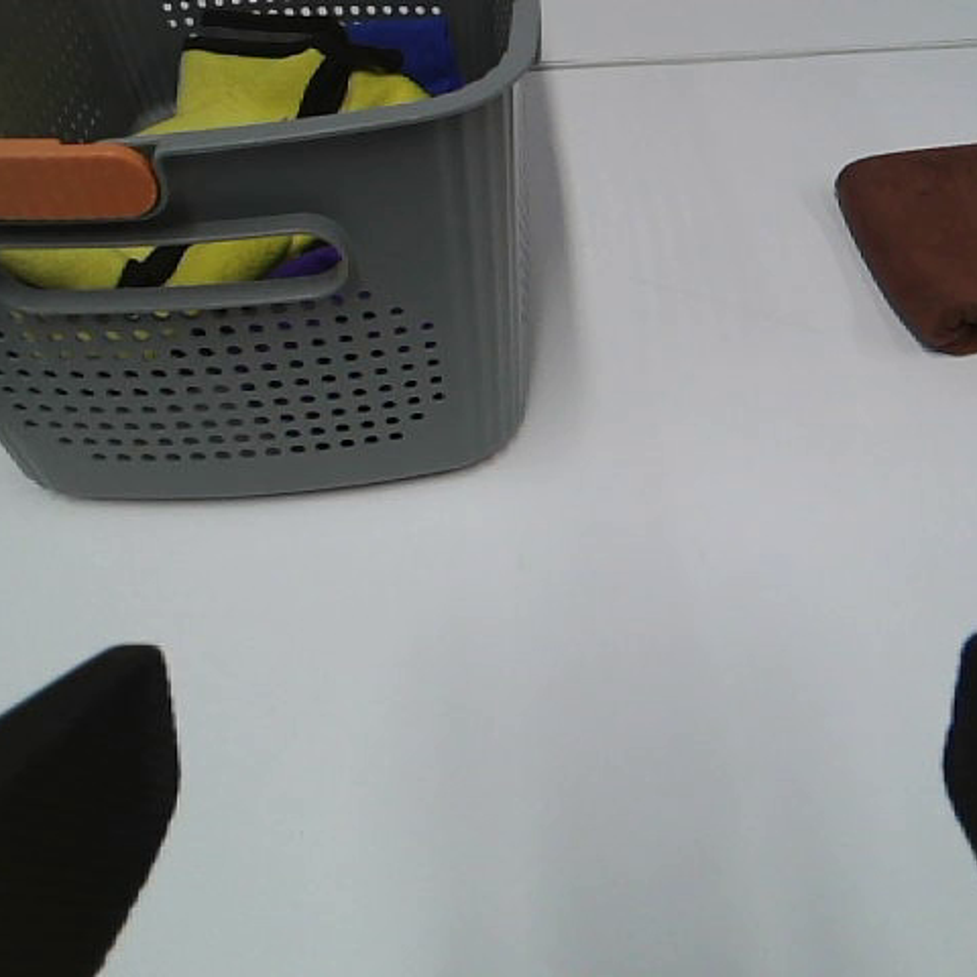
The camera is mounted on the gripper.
Q1. Find the left/right offset of the orange-brown strip relative to the tips of the gripper. A rough figure will do. Tell me briefly.
A1. Just about 146 millimetres left.

Q2. distance camera the orange-brown strip
A rough figure will do. Answer in a sentence.
A2. It's about 288 millimetres away.

